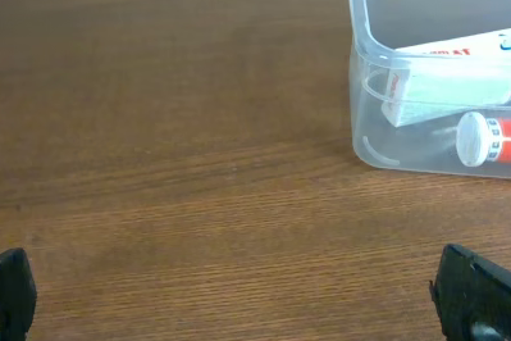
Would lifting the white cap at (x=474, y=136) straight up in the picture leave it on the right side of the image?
yes
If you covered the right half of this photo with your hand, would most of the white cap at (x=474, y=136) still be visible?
no
